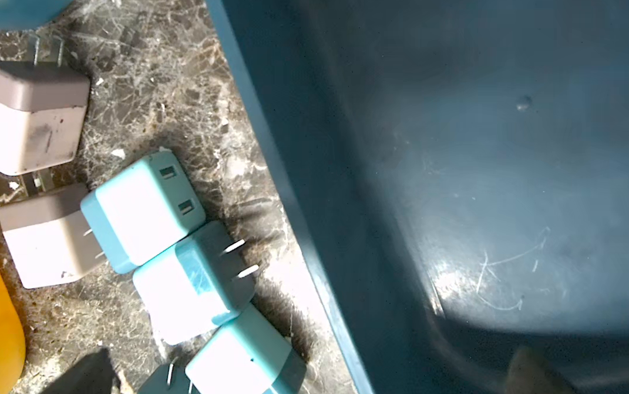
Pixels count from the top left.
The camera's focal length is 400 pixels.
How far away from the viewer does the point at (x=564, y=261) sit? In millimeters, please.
Approximately 168 mm.
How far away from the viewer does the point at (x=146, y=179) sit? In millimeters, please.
Approximately 181 mm.
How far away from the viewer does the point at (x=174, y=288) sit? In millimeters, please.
Approximately 189 mm.
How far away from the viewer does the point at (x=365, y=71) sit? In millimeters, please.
Approximately 165 mm.
